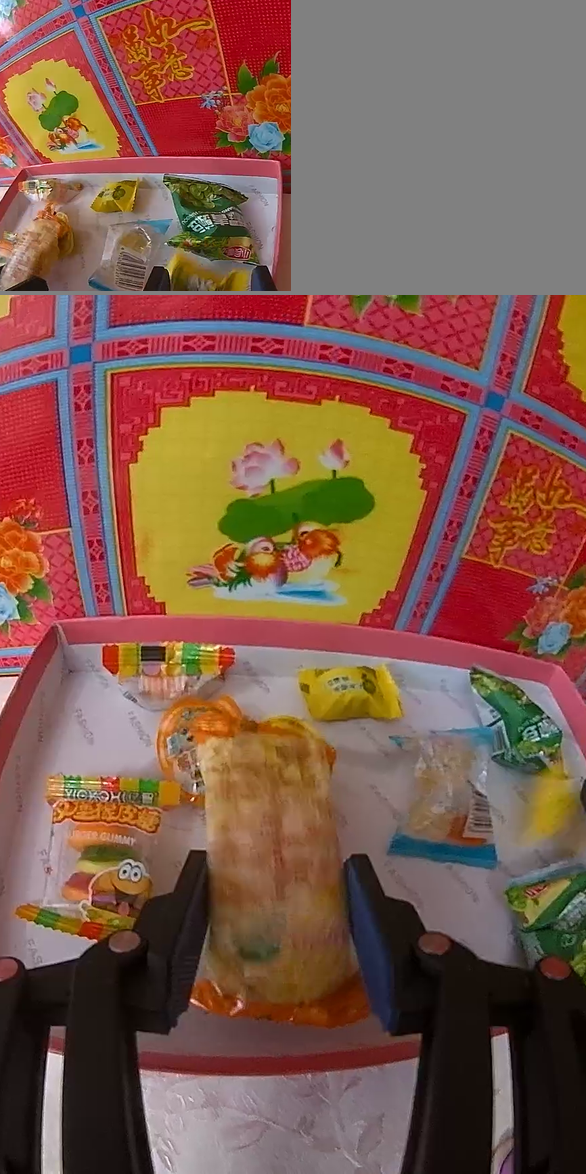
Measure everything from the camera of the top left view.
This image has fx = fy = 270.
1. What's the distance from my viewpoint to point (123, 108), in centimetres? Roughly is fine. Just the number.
19
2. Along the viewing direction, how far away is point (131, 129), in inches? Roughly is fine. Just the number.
8
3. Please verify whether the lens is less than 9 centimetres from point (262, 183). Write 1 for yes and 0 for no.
0
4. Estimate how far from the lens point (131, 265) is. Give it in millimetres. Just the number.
160
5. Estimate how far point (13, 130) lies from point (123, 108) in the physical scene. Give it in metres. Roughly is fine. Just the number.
0.14
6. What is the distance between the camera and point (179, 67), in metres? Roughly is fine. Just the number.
0.15
